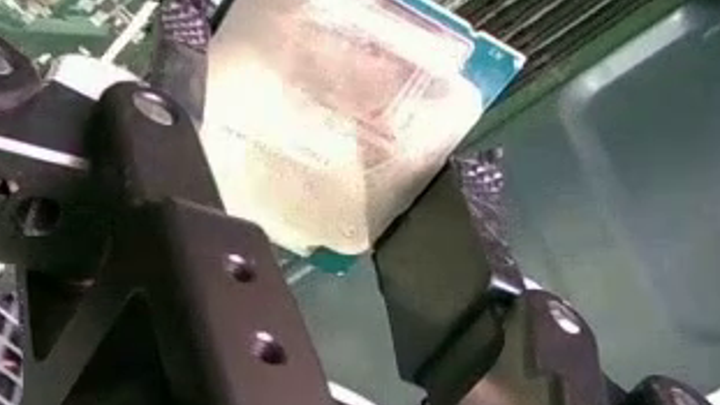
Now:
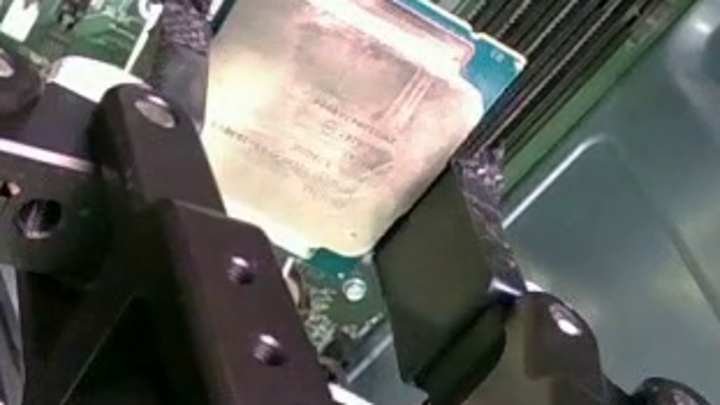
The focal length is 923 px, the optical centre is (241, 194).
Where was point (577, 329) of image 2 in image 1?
on the gripper
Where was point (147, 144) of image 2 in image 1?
on the gripper
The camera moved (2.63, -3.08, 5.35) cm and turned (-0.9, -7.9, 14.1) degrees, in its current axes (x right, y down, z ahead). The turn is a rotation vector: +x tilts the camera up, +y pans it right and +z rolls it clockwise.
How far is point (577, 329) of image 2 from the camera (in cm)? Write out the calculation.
Same point in image 1: it moves with the camera, so can't triangulate
Depth by eye ≈ 12.2 cm
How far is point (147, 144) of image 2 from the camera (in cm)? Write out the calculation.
Same point in image 1: it moves with the camera, so can't triangulate
Depth by eye ≈ 10.4 cm
